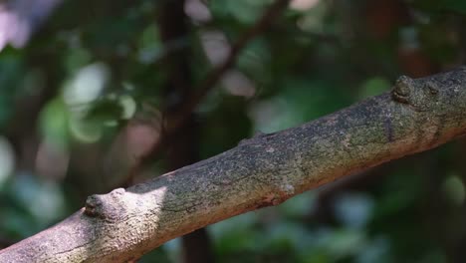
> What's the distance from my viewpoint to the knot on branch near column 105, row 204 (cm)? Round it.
69 centimeters
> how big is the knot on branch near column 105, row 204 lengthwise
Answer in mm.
24 millimeters
